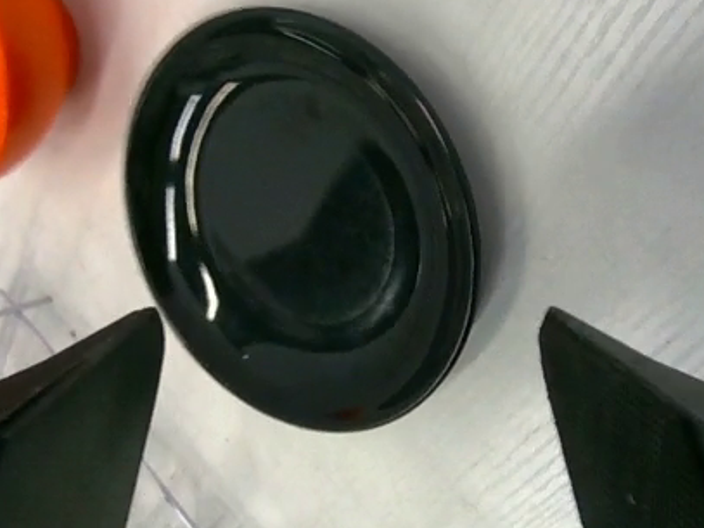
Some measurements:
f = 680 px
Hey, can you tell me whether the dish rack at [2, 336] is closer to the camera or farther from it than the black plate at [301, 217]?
farther
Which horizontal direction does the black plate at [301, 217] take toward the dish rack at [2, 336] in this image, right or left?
left
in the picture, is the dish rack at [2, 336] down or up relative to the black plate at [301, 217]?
down
